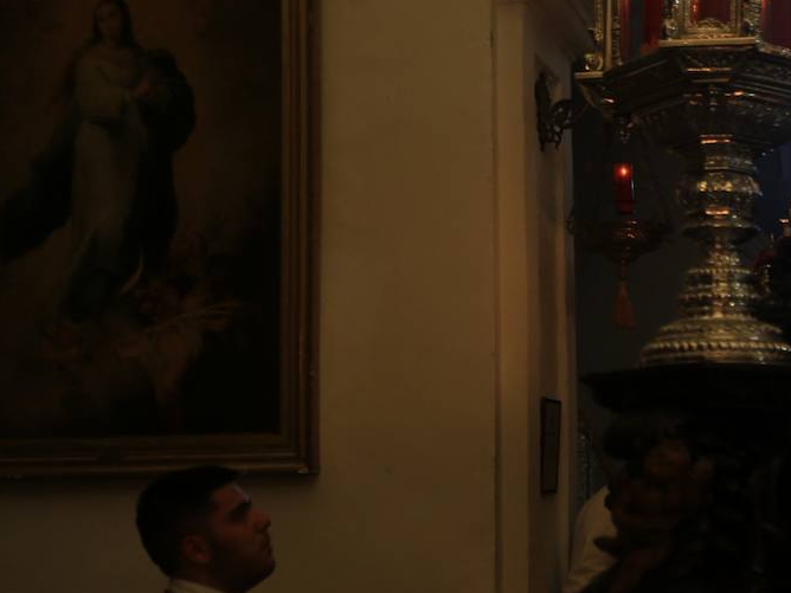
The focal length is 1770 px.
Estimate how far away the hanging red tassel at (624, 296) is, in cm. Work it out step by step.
Edges: (620, 265), (625, 327)
True size: about 23.8 cm
Apparent size = sqrt((625 - 620)^2 + (327 - 265)^2) = 62 px
Depth = focal length * true size / apparent size = 1770 * 23.8 / 62 = 679.5 cm
